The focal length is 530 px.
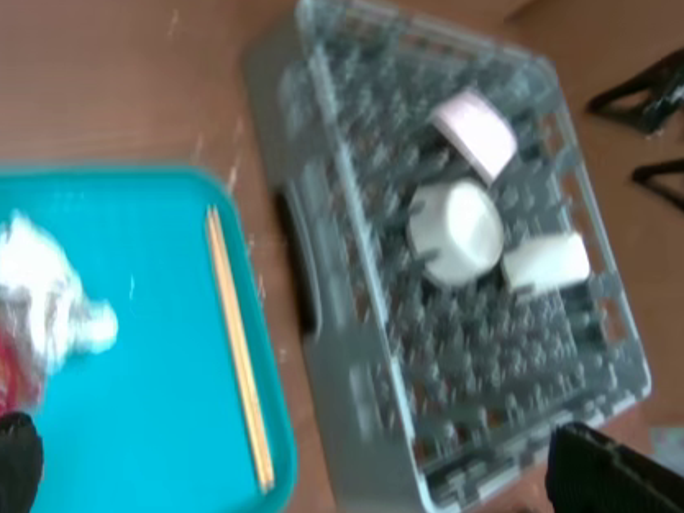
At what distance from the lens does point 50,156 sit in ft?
1.305

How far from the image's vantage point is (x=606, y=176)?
0.952 meters

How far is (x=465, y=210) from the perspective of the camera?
581mm

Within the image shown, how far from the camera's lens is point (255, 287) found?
0.477 meters

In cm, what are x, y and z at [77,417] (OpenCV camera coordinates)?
(-18.7, 11.4, 36.1)

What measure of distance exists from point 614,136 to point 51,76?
34.06 inches

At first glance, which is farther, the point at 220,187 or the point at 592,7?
the point at 592,7

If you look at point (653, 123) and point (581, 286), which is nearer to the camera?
point (653, 123)

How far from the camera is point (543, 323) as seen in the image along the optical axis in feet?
2.377

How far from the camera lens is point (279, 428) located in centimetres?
45.7

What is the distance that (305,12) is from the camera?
49.0cm

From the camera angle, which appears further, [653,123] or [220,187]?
[220,187]

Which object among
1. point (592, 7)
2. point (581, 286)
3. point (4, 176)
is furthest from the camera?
point (592, 7)

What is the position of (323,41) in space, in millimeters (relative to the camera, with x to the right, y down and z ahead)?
(-21, -238, 587)

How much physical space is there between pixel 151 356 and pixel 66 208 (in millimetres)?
132

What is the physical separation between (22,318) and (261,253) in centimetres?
23.4

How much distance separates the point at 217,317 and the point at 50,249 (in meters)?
0.158

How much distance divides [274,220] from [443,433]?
0.271m

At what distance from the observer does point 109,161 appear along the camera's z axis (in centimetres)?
43.0

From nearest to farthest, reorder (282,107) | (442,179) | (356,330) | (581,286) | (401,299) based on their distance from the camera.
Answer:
(356,330) → (282,107) → (401,299) → (442,179) → (581,286)

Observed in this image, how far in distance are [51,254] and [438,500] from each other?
1.159ft

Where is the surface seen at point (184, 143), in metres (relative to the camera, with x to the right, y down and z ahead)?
(-0.147, -0.105, 0.484)

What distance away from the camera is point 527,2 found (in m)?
0.958
